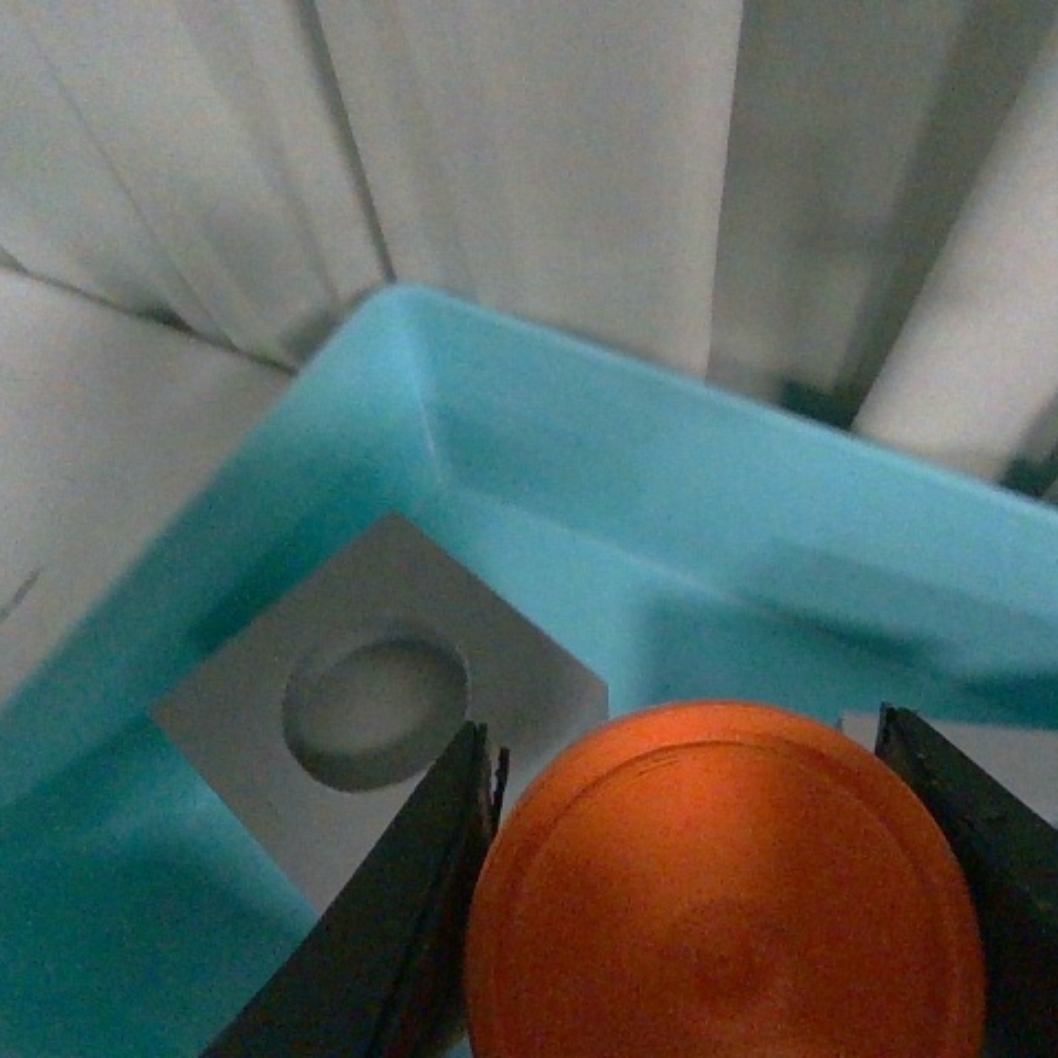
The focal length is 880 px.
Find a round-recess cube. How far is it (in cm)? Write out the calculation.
Location: (373, 704)
Opposite edges: (245, 825), (505, 604)
Span in pixels = sqrt((505 - 245)^2 + (825 - 604)^2) = 341 px
Actual span ≈ 8.6 cm
Distance from the camera = focal length * actual span / span in pixels = 880 * 8.6 / 341 = 22.2 cm
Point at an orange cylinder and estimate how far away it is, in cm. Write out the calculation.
Location: (721, 893)
Opposite edges: (479, 880), (964, 880)
Span in pixels = 964 - 479 = 485 px
Actual span ≈ 4.2 cm
Distance from the camera = focal length * actual span / span in pixels = 880 * 4.2 / 485 = 7.6 cm
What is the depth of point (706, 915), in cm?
7.5
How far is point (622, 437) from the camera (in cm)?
28.8
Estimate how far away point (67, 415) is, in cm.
40.3
